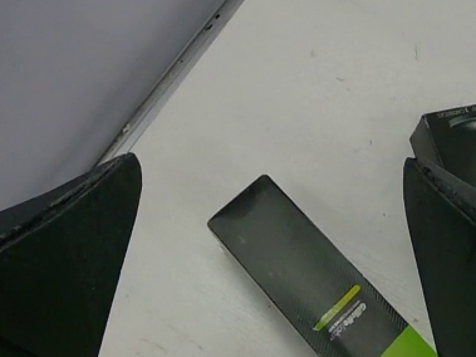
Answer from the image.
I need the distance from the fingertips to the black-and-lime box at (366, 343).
~20.4 centimeters
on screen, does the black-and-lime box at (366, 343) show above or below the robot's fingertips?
below
